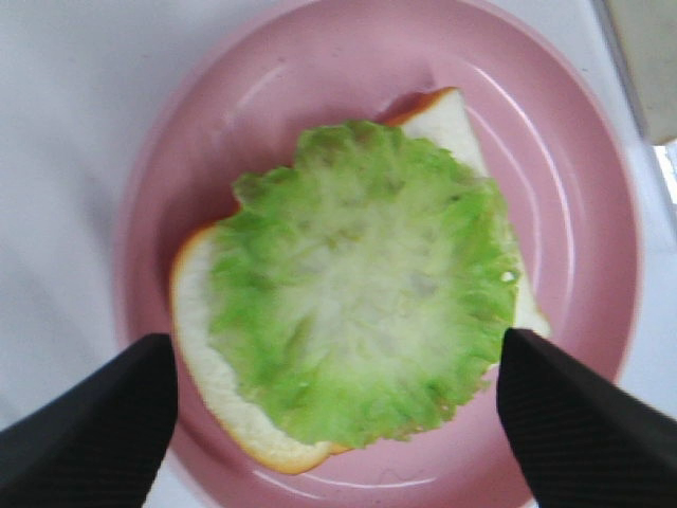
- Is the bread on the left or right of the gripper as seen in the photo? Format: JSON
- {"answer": "right"}
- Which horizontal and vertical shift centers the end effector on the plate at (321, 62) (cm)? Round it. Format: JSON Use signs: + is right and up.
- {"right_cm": 0, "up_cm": 6}
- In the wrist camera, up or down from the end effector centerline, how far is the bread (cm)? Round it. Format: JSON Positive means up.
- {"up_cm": 4}
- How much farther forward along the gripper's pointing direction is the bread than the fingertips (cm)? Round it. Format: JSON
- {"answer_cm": 9}
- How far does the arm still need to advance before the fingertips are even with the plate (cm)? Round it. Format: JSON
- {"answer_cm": 9}
